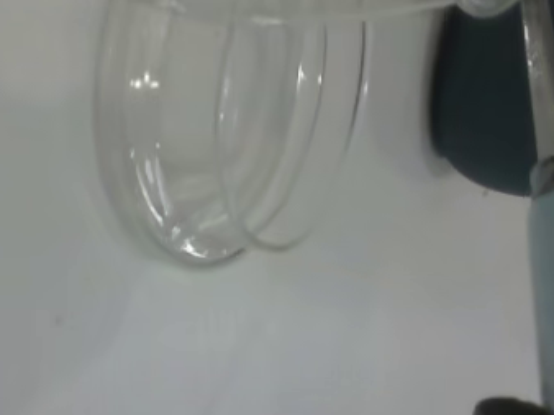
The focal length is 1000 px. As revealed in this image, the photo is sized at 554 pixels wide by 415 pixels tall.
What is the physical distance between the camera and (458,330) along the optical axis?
1.603ft

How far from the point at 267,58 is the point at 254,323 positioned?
0.256 feet

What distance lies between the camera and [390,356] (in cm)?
40.8

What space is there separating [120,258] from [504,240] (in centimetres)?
33.9

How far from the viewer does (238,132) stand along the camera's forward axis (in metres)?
0.263

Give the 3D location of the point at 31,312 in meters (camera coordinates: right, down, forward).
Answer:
(-0.051, 0.022, 0.204)

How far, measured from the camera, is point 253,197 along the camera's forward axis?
0.911 ft

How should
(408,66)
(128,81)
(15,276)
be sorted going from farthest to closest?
(408,66), (128,81), (15,276)

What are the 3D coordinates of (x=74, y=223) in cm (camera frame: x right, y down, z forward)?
(-4.3, 0.3, 21.1)

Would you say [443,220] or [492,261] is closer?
[443,220]

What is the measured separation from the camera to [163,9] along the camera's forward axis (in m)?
0.224

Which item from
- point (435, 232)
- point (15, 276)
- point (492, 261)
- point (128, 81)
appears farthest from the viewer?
point (492, 261)

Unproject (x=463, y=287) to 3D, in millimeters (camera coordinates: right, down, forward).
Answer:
(87, 38, 482)

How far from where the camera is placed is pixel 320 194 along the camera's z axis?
1.037ft

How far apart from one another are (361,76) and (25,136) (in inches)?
6.10

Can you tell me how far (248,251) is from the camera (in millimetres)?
282

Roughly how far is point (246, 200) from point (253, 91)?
30 millimetres

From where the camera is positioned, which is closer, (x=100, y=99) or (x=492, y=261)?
(x=100, y=99)

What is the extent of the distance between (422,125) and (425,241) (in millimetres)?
56

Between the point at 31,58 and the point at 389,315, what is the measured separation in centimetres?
23.5

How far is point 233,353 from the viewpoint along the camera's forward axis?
0.939ft

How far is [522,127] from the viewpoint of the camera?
0.361m

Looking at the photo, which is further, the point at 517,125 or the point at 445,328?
the point at 445,328
